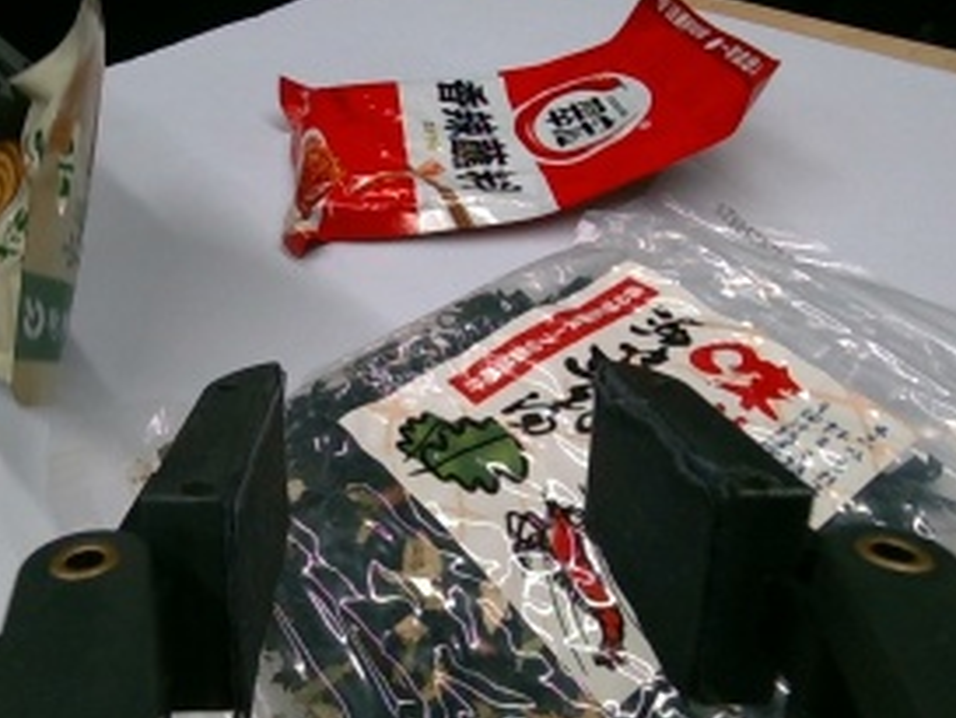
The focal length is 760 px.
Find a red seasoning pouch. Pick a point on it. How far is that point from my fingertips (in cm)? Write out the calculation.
Where the fingertips would meet: at (433, 412), depth ≈ 11.2 cm
Red seasoning pouch: at (481, 148), depth ≈ 36.0 cm
Ahead = object depth - fingertip depth = 36.0 - 11.2 = 24.8 cm
Right of the fingertips ≈ 4.2 cm
Down from the fingertips ≈ -11.0 cm
Total distance = sqrt(ahead^2 + right^2 + down^2) = sqrt(24.8^2 + 4.2^2 + (-11.0)^2) = 27.5 cm
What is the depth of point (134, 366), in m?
0.28
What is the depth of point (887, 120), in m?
0.35
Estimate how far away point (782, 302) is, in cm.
25.9
